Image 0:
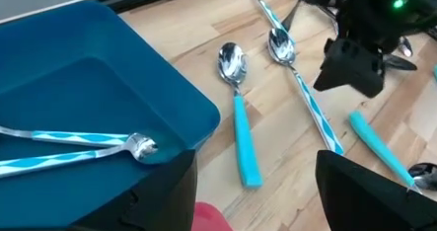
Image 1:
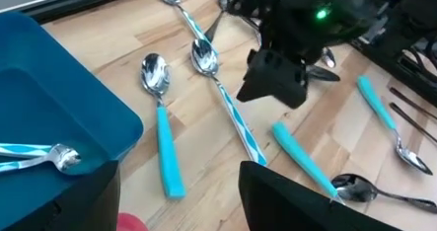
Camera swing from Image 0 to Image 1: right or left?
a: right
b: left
a: right

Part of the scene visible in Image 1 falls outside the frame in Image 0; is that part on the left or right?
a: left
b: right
b: right

